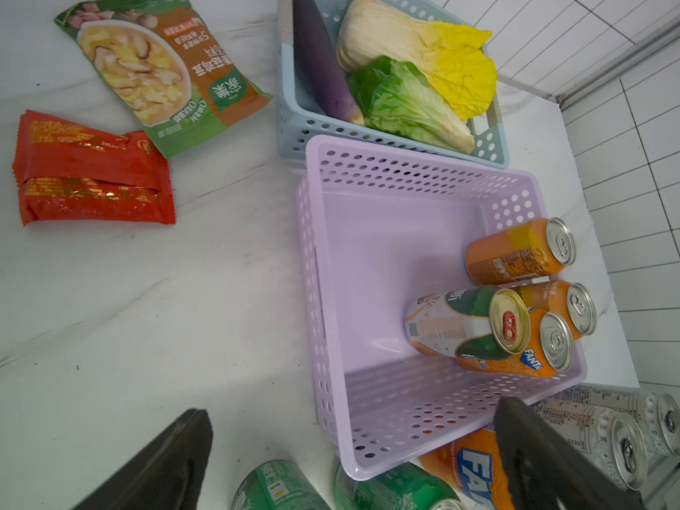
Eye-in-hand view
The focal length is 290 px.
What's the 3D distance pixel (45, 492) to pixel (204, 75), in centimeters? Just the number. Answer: 33.5
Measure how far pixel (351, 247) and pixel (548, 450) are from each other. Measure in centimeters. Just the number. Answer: 26.7
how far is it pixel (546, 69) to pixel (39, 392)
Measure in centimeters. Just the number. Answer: 89.3
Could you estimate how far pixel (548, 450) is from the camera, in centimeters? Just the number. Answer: 7.6
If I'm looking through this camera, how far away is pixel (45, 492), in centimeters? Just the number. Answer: 18.4
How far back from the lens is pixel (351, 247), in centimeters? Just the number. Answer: 33.4
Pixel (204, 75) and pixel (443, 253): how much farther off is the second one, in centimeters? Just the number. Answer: 11.9
